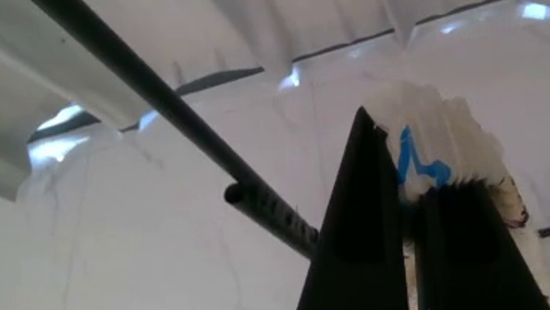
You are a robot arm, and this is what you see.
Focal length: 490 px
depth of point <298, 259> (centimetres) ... 127
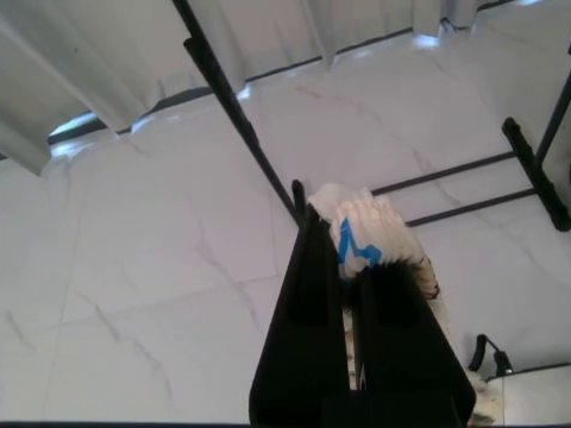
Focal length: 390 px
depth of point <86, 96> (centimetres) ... 155
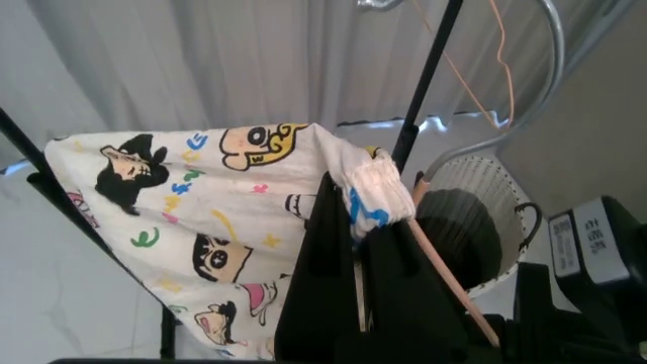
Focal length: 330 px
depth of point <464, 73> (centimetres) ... 161
